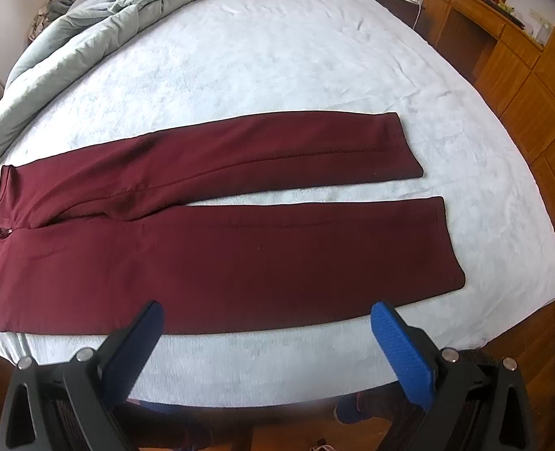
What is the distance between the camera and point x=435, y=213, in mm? 293
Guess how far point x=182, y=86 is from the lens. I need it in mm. 432
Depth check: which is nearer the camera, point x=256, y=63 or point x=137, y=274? point x=137, y=274
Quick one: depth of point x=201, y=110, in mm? 394
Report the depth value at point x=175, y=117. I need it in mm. 387
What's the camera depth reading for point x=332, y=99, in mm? 398
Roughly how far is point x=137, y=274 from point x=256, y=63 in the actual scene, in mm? 480
